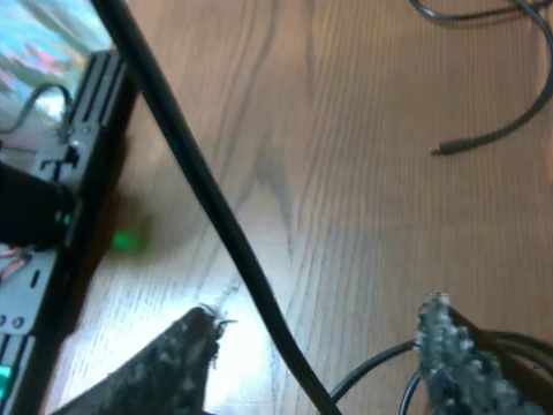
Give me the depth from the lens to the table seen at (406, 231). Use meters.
0.265 m

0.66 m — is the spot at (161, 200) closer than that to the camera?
yes

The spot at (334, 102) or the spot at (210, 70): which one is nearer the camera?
the spot at (334, 102)

